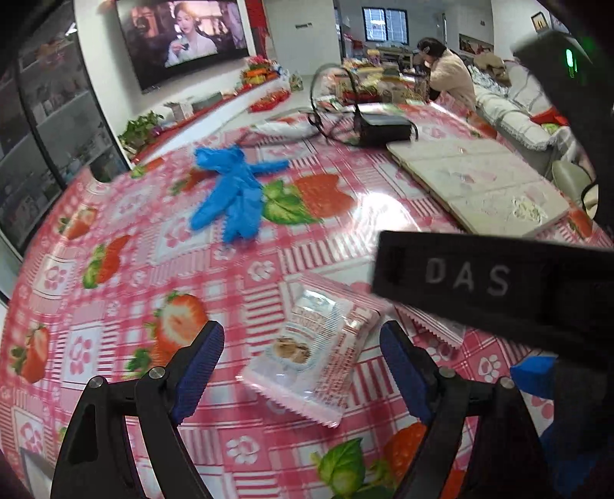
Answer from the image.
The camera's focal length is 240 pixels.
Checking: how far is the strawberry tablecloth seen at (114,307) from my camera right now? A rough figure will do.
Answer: 0.17 m
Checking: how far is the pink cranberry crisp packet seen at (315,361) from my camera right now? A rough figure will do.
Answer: 0.11 m
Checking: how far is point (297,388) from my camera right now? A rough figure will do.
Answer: 0.11 m
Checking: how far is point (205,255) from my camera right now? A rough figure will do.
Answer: 0.19 m
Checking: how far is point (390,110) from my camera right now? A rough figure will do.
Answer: 0.36 m
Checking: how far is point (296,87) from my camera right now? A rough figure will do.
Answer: 2.84 m
